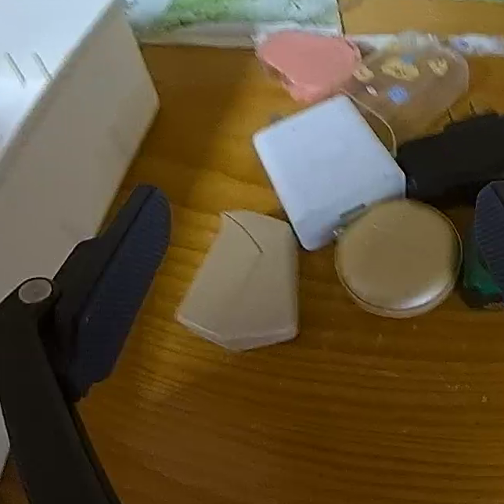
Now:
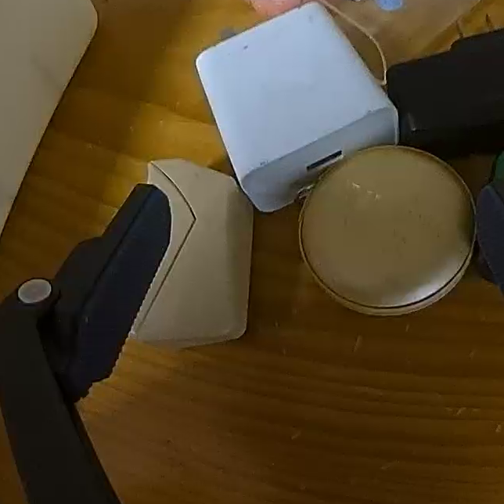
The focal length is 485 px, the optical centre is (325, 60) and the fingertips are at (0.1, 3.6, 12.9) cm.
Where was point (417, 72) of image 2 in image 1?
[418, 147]
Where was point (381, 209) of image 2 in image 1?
[394, 242]
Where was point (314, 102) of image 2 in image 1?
[345, 169]
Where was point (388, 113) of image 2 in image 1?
[398, 176]
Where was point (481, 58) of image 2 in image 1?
[465, 136]
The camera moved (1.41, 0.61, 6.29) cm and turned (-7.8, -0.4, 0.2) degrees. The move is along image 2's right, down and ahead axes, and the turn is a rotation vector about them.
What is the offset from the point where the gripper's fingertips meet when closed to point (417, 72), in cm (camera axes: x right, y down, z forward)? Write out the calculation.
Match in image 1: (418, 147)
Lens distortion: small
Corrected for the turn = (418, 147) rotated by (7.8, 0.4, -0.2) degrees = (420, 80)
Parallax in y = 80 - 72 = 8 px, too small to triangulate
Depth ~ 15.7 cm
Right of the camera = (x - centre x) * depth / focal length = (417 - 325) * 15.7 / 485 = 3.0 cm
Down from the camera = (y - centre y) * depth / focal length = (72 - 60) * 15.7 / 485 = 0.4 cm
Offset = (right, down, depth) - fingertips = (3.0, 0.4, 15.7) - (0.1, 3.6, 12.9) = (2.9, -3.2, 2.8) cm
If I closed now, would that point be between the fingertips? no
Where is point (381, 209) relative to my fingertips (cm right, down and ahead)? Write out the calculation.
Match in image 1: (394, 242)
Lens distortion: too large to triangulate
Depth ~ 13.7 cm
Right of the camera ~ 1.7 cm
Down from the camera ~ 4.4 cm
Offset = (right, down, depth) - fingertips = (1.7, 4.4, 13.7) - (0.1, 3.6, 12.9) = (1.6, 0.8, 0.8) cm
If I closed now, would that point be between the fingertips? maybe
